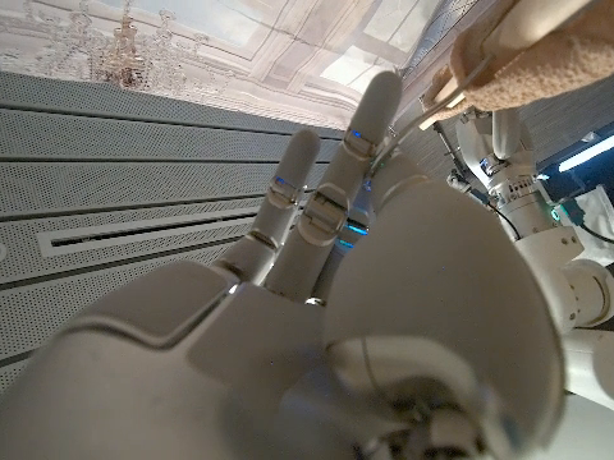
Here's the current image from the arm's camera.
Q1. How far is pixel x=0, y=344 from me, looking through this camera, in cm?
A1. approx. 88.8 cm

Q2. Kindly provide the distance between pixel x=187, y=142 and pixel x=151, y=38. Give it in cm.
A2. approx. 97.6 cm

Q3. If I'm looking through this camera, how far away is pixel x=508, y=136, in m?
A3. approx. 0.307 m

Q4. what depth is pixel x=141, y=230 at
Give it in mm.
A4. approx. 1195 mm

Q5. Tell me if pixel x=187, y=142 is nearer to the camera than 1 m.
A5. no

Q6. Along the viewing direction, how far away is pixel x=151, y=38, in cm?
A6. approx. 51.3 cm

